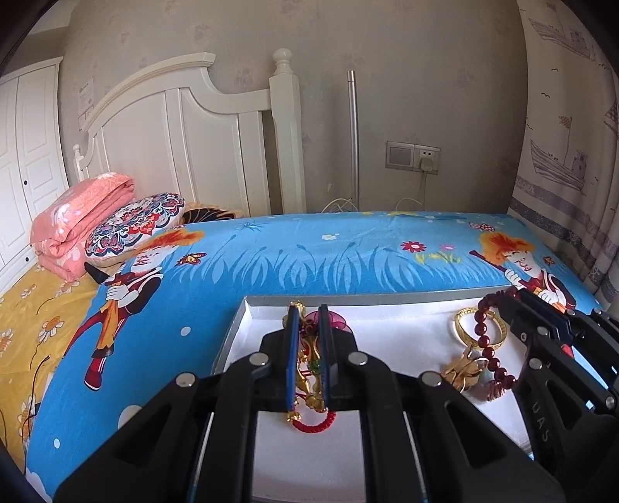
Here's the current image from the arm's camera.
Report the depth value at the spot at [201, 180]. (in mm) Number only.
815
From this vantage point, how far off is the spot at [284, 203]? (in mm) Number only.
774
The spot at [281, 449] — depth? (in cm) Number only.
12.3
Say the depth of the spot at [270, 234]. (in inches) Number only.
14.8
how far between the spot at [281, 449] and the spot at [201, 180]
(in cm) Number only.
89.7
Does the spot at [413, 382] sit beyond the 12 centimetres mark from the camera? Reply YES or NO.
NO
